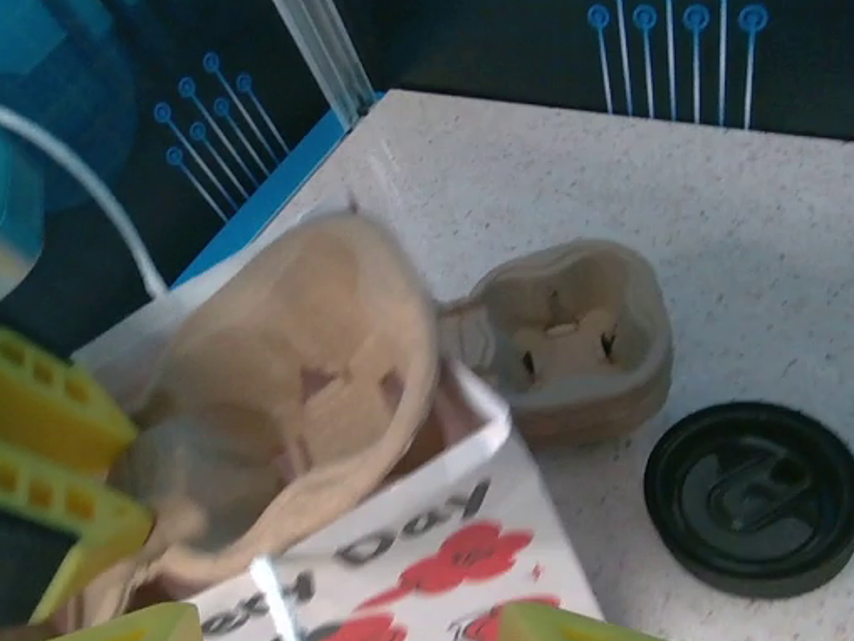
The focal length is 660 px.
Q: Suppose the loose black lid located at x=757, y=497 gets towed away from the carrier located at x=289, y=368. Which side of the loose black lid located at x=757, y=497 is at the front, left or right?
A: Right.
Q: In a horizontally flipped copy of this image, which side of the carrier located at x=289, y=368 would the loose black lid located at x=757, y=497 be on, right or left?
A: Left.
